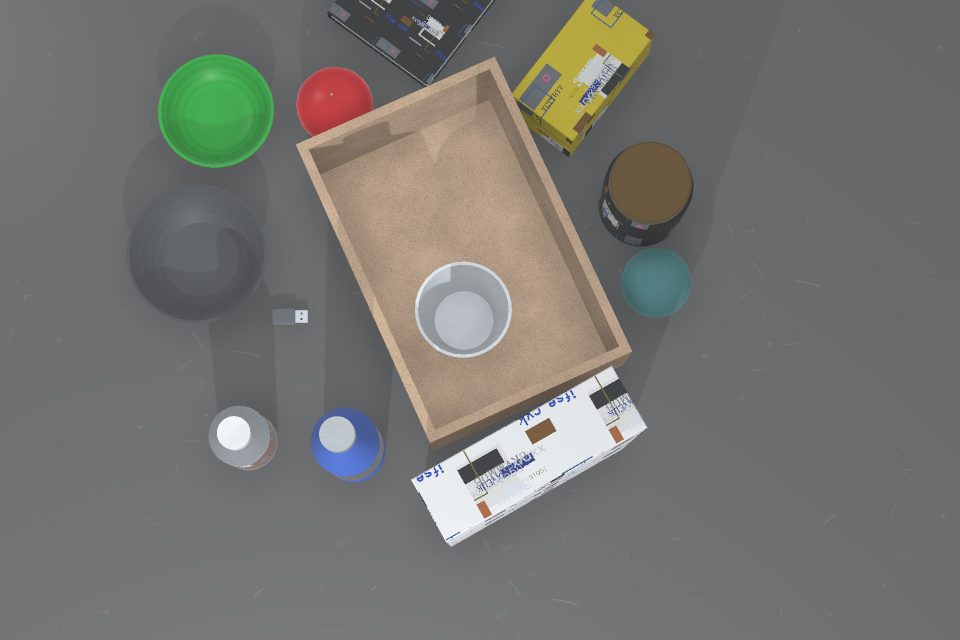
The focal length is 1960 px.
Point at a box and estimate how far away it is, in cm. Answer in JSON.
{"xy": [529, 456], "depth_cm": 158.4}
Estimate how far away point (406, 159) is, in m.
1.912
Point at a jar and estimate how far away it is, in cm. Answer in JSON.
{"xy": [645, 193], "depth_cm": 178.8}
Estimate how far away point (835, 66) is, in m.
1.927
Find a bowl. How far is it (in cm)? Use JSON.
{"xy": [215, 110], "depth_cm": 191.7}
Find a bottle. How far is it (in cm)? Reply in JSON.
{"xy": [243, 438], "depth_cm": 176.1}
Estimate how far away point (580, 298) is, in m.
1.895
